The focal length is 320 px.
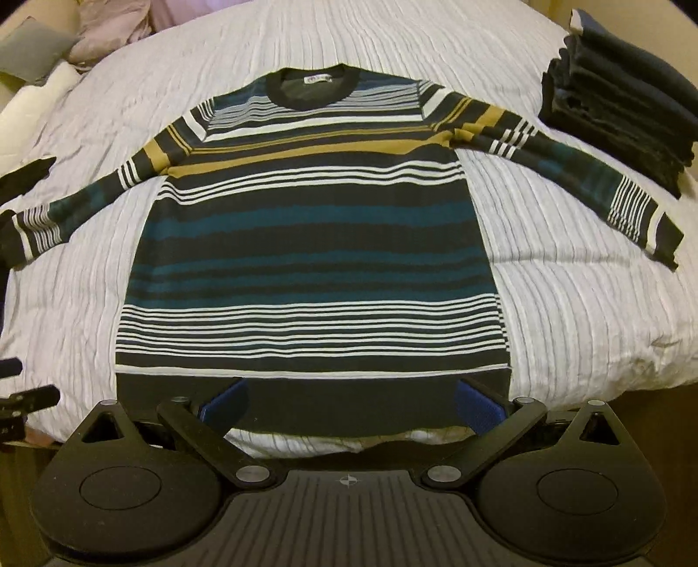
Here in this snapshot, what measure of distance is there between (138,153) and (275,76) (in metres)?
0.277

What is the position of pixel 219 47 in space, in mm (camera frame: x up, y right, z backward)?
(643, -309, -573)

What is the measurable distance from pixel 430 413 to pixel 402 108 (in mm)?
412

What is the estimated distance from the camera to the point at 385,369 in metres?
0.288

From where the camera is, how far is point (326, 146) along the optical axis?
1.294 ft

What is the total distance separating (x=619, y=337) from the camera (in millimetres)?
280

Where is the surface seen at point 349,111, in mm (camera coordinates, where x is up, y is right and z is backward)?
(286, 7, -419)

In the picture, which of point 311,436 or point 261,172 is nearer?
point 311,436

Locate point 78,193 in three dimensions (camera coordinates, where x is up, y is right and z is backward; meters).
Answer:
(0.196, -0.460, -0.400)

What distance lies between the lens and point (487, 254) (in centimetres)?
32.6

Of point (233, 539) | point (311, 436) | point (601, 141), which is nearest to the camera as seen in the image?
point (233, 539)

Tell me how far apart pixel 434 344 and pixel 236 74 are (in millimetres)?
608

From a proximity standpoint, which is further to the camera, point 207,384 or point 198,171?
point 198,171

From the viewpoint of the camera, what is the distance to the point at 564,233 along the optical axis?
33.0 centimetres

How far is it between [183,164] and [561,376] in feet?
1.847

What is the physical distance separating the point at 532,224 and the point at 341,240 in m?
0.228

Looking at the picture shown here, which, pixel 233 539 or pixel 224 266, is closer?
pixel 233 539

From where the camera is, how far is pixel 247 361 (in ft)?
0.981

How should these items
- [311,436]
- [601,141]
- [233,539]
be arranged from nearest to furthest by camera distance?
[233,539] → [311,436] → [601,141]

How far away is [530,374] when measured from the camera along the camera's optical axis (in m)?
0.276

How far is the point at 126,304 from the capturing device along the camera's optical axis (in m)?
0.334

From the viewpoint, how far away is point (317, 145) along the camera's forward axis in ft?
1.304

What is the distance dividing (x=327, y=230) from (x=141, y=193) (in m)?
0.305
